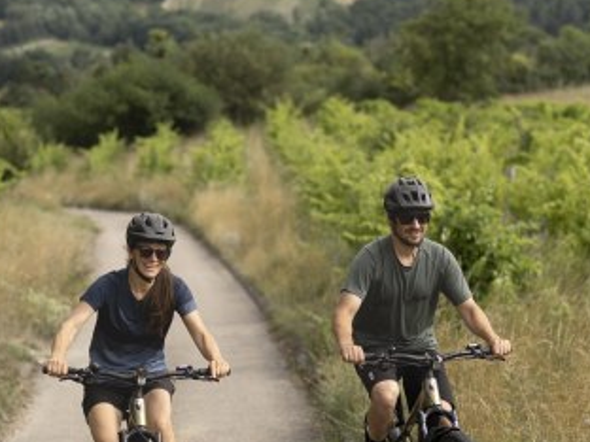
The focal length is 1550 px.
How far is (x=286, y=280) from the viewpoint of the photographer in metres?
23.1

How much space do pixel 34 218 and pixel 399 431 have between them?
2782cm

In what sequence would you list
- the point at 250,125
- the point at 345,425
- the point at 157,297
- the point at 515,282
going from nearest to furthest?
the point at 157,297 < the point at 345,425 < the point at 515,282 < the point at 250,125

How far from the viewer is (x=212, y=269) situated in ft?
95.9

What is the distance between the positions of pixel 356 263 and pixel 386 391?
691 millimetres

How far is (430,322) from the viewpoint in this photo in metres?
8.19

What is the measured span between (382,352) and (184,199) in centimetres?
3768

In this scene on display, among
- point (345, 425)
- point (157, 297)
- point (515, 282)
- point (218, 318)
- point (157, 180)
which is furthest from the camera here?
point (157, 180)

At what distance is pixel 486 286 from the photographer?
15633mm

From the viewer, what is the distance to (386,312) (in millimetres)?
8061

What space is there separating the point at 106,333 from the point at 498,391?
4.33 metres

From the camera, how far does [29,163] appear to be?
6782 cm

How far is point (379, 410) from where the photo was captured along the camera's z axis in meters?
8.09

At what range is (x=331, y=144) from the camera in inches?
1271

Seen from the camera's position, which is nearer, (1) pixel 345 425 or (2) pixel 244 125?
(1) pixel 345 425

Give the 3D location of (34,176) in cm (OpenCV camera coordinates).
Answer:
(-1061, -181, 6334)

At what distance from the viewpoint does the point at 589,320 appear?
44.2 ft

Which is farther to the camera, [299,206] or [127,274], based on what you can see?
[299,206]

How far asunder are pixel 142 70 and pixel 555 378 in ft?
211

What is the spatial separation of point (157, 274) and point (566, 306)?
6468 millimetres

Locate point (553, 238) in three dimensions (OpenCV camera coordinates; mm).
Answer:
(3214, 225, 19322)

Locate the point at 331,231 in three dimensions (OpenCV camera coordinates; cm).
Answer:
(59, 17, 2463)

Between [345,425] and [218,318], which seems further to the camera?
[218,318]
